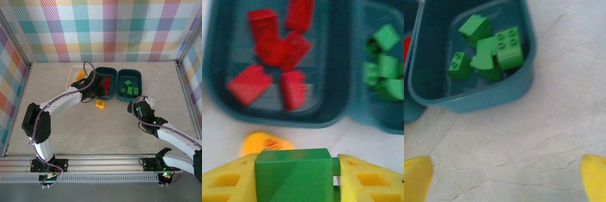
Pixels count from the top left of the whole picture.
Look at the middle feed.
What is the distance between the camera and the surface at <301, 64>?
About 24.4 cm.
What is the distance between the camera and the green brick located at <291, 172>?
About 7.7 cm.
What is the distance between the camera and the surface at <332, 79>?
About 23.7 cm.
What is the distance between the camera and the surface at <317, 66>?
About 25.1 cm.
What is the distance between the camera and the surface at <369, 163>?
About 7.8 cm.
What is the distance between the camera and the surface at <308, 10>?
About 23.5 cm.
